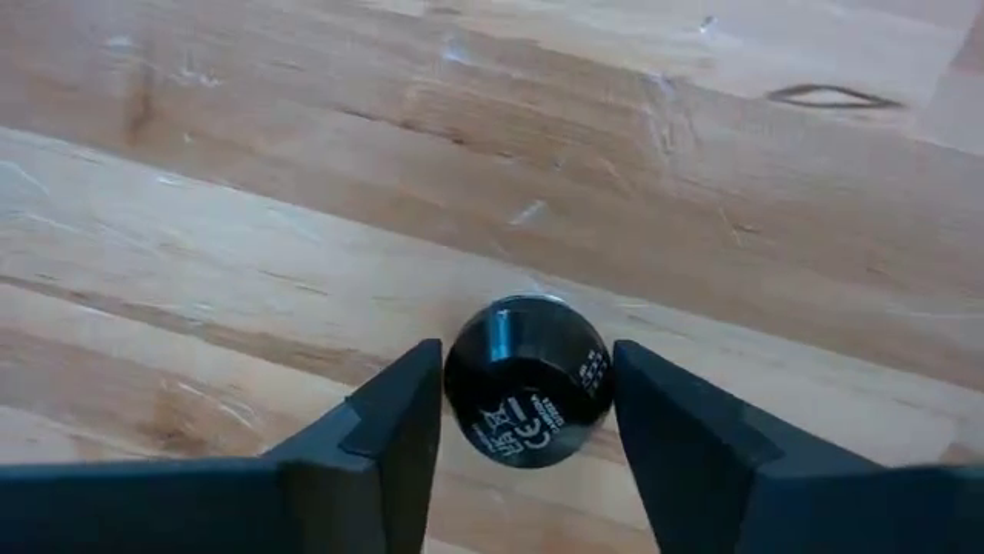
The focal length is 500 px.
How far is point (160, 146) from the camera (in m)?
0.12
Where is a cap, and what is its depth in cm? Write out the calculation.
Location: (529, 379)
Edge pixels: (478, 450), (575, 312)
Size in the image = sqrt((575 - 478)**2 + (450 - 312)**2) = 169 px
Physical size ~ 3.5 cm
Depth = focal length * physical size / size in the image = 500 * 3.5 / 169 = 10.4 cm
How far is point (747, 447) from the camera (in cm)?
6.2
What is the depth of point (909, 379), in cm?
10.4
